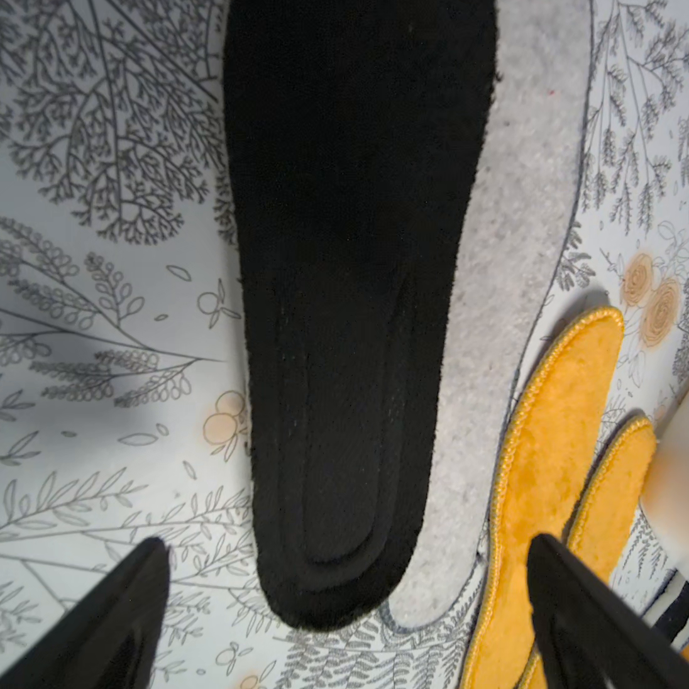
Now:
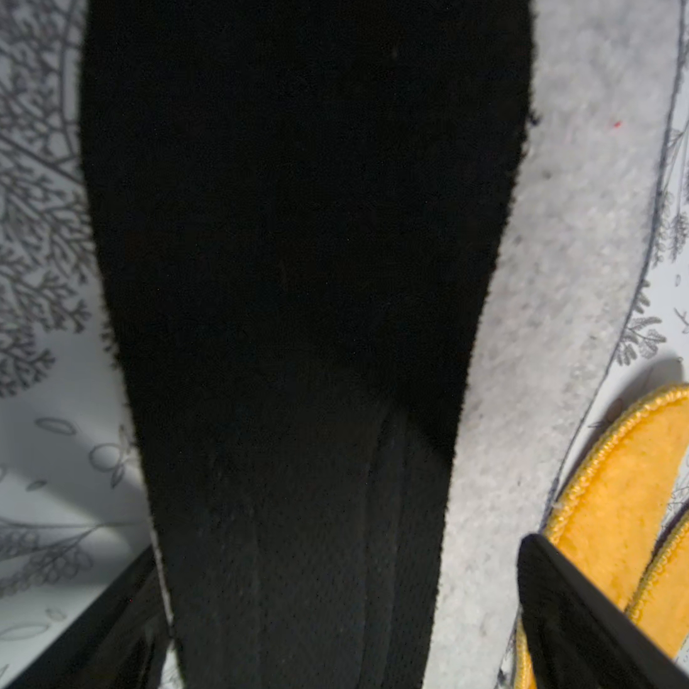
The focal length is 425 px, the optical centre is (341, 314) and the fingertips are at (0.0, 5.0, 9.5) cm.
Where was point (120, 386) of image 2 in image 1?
[222, 248]
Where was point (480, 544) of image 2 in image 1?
[463, 417]
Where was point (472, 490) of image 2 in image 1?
[457, 369]
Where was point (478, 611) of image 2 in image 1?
[461, 479]
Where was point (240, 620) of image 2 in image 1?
[292, 449]
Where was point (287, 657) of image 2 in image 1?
[323, 489]
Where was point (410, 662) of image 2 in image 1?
[412, 508]
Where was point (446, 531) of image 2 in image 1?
[439, 402]
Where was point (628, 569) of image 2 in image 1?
[575, 466]
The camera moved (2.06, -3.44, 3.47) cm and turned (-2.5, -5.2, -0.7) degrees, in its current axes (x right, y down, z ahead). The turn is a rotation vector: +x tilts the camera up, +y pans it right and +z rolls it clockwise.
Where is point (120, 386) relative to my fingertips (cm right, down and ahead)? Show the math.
In image 1: (222, 248)
Lens distortion: small
With the camera's turn undone = (222, 248) rotated by (2.5, 5.2, 0.7) degrees = (263, 229)
Disparity in y = 229 − 386 = -157 px
Pixels from centre = 229 − 314 = -85 px
Depth = (focal length × move down − pixels from centre × move ahead) ÷ disparity = (425 × (-3.44) − (-85) × 3.47) ÷ (-157) = (-1462 − (-294.95)) ÷ (-157) = -1167.05 ÷ (-157) = 7.4 cm
Right of the camera = (x − centre x) × depth ÷ focal length = (120 − 341) × 7.4 ÷ 425 = -3.8 cm
Down from the camera = (y − centre y) × depth ÷ focal length = (386 − 314) × 7.4 ÷ 425 = 1.3 cm
From the fingertips = (right, down, depth) − fingertips = (-3.8, 1.3, 7.4) − (0.0, 5.0, 9.5) = (-3.8, -3.7, -2.1) cm
Between the fingers? no
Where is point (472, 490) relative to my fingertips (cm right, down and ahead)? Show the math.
In image 1: (457, 369)
Lens distortion: small
With the camera's turn undone = (457, 369) rotated by (2.5, 5.2, 0.7) degrees = (498, 353)
Disparity in y = 353 − 490 = -137 px
Pixels from centre = 353 − 314 = 39 px
Depth = (focal length × move down − pixels from centre × move ahead) ÷ disparity = (425 × (-3.44) − 39 × 3.47) ÷ (-137) = (-1462 − 135.33) ÷ (-137) = -1597.33 ÷ (-137) = 11.7 cm
Right of the camera ≈ 3.6 cm
Down from the camera ≈ 4.5 cm
From the fingertips = (right, down, depth) − fingertips = (3.6, 4.5, 11.7) − (0.0, 5.0, 9.5) = (3.6, -0.5, 2.2) cm
Between the fingers? no
